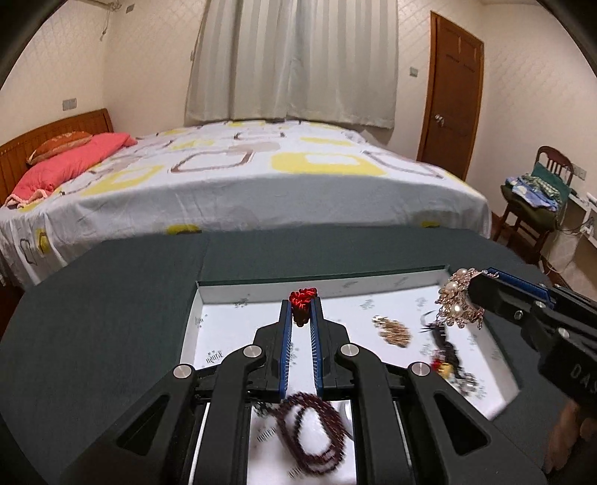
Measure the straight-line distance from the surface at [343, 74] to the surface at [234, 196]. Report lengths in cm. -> 158.2 cm
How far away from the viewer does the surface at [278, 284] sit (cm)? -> 24.9 cm
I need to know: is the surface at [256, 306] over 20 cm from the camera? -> yes
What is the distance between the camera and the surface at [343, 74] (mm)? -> 1334 mm
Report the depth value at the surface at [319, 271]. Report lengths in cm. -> 33.5 cm
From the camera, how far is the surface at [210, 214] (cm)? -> 42.6 cm
